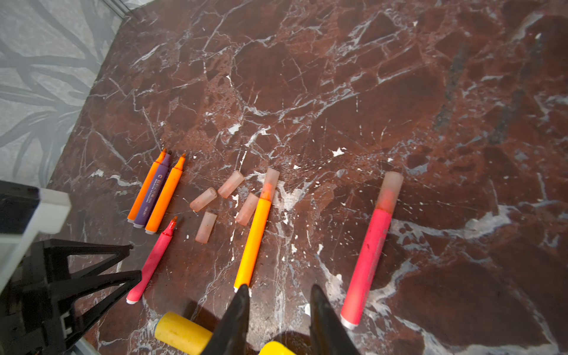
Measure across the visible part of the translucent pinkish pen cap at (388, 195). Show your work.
True size: about 3.5 cm
Edges: (384, 210), (395, 172)
Size in the image = sqrt((395 - 384)^2 + (210 - 172)^2) = 40 px
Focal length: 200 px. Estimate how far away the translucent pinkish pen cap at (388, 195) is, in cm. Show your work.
Distance = focal length * true size / size in the image = 200 * 3.5 / 40 = 17.5 cm
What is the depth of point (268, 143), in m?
0.266
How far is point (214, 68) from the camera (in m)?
0.358
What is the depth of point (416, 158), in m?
0.191
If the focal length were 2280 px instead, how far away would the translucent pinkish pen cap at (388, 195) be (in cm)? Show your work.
Distance = focal length * true size / size in the image = 2280 * 3.5 / 40 = 199.5 cm
